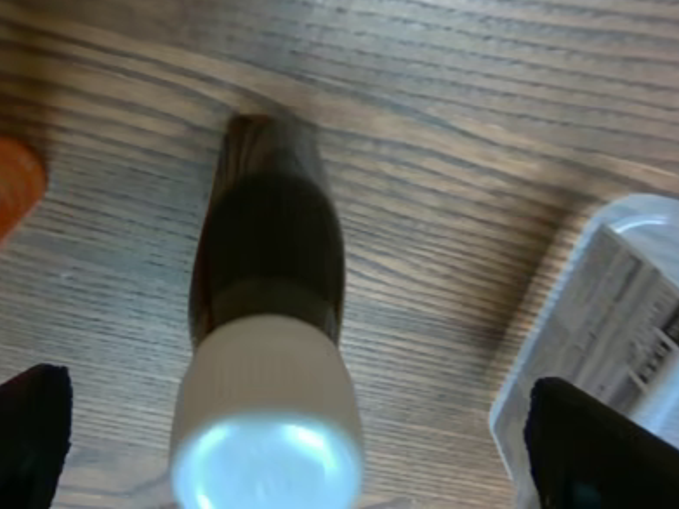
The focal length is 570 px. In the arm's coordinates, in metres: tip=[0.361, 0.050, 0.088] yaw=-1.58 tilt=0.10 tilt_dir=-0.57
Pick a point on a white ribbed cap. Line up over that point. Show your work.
White ribbed cap: pixel (266, 429)
Spot straight below the gripper: (291, 397)
Error right in the image ~ -0.004 m
Error up in the image ~ 0.009 m (measured in the arm's xy plane; from this camera angle, the point appears below the landing spot)
Image right, in the arm's axes = (cos(yaw), sin(yaw)) = (cos(-1.58), sin(-1.58)) = (-0.009, -1.000)
Image up, in the arm's axes = (-sin(yaw), cos(yaw)) = (1.000, -0.009)
Move = error right * image right + error up * image up = -0.004 * (-0.009, -1.000) + 0.009 * (1.000, -0.009) = (0.009, 0.004) m
New position = tip + move = (0.361, 0.050) + (0.009, 0.004) = (0.370, 0.054) m
Distance to move = sqrt(0.009**2 + 0.004**2) = 0.010 m
Lined up to begin with (within 0.02 m)? 0.010 < 0.02, so yes
